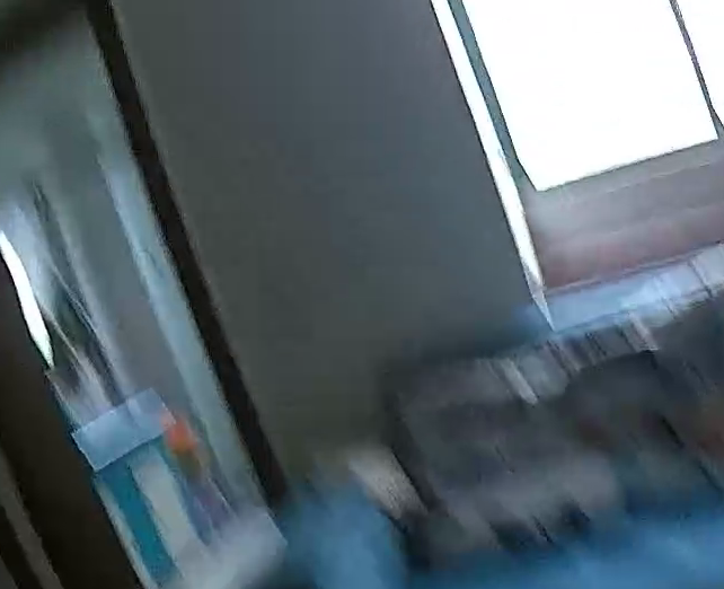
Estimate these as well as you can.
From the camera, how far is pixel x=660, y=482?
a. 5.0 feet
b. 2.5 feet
a.
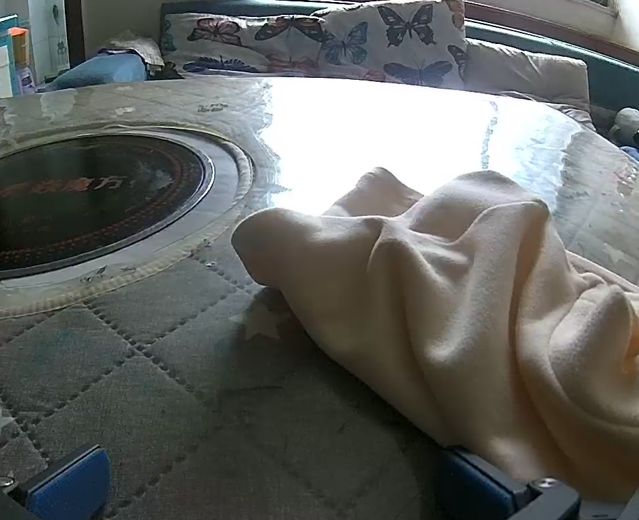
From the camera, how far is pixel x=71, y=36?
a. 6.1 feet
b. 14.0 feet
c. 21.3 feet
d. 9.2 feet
a.
